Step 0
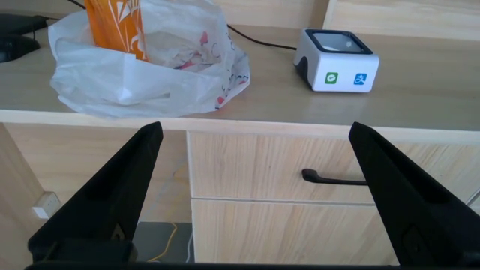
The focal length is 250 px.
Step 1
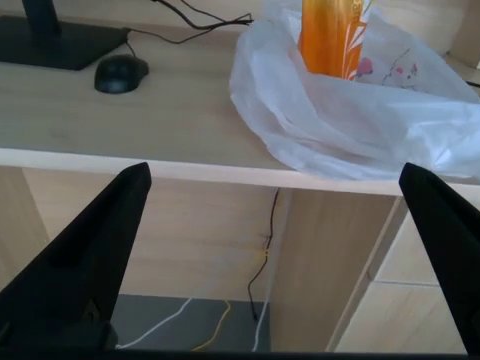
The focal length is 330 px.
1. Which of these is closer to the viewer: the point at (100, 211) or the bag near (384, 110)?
The point at (100, 211).
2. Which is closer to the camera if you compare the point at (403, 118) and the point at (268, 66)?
The point at (403, 118).
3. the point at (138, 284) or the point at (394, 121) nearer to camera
The point at (394, 121).
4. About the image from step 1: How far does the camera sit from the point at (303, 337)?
68.3 centimetres.
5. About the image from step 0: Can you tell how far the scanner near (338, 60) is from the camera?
34.6 centimetres.
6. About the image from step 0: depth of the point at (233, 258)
50.7 centimetres.
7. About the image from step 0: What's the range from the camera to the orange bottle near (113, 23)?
27.9 centimetres.
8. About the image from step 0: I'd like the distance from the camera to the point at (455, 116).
32.4 centimetres.
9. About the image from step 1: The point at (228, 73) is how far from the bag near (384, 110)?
32.3 centimetres.
